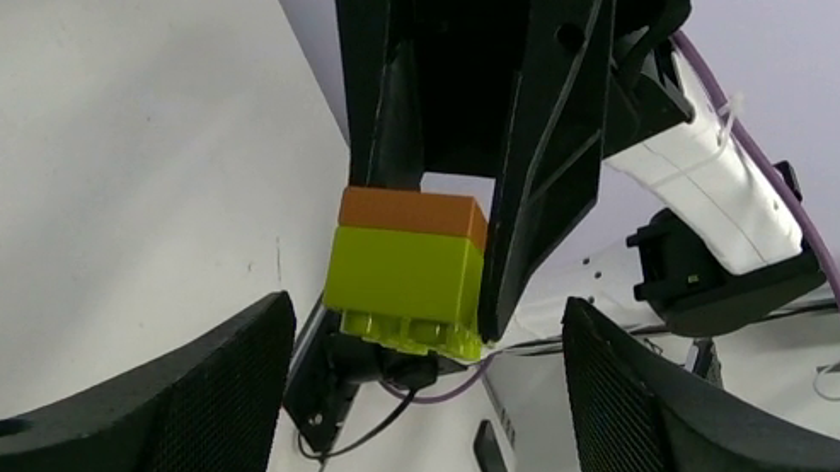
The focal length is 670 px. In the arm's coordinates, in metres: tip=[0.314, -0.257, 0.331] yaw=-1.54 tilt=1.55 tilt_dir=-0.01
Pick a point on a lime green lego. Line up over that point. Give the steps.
Lime green lego: at (406, 288)
Spot straight below the gripper: (424, 304)
Offset right in the picture: about -0.002 m
Offset up in the picture: about 0.005 m
Picture right, in the arm's axes = (cos(yaw), sin(yaw)) = (cos(-1.54), sin(-1.54)) = (0.031, -1.000)
Picture up, in the arm's axes = (-sin(yaw), cos(yaw)) = (1.000, 0.031)
Move = offset right * picture right + offset up * picture up = -0.002 * (0.031, -1.000) + 0.005 * (1.000, 0.031) = (0.005, 0.002) m
Target = tip + move = (0.314, -0.257) + (0.005, 0.002) = (0.319, -0.255) m
Distance to move = sqrt(0.005^2 + 0.002^2) = 0.005 m
Lined up to begin with (within 0.02 m)? 0.005 < 0.02, so yes
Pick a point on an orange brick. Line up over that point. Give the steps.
Orange brick: at (375, 208)
Spot straight below the gripper: (424, 304)
Offset right in the picture: about -0.011 m
Offset up in the picture: about 0.021 m
Picture right, in the arm's axes = (cos(yaw), sin(yaw)) = (cos(-1.54), sin(-1.54)) = (0.031, -1.000)
Picture up, in the arm's axes = (-sin(yaw), cos(yaw)) = (1.000, 0.031)
Move = offset right * picture right + offset up * picture up = -0.011 * (0.031, -1.000) + 0.021 * (1.000, 0.031) = (0.021, 0.012) m
Target = tip + move = (0.314, -0.257) + (0.021, 0.012) = (0.335, -0.245) m
Distance to move = sqrt(0.021^2 + 0.012^2) = 0.024 m
Lined up to begin with (within 0.02 m)? 0.024 >= 0.02, so no
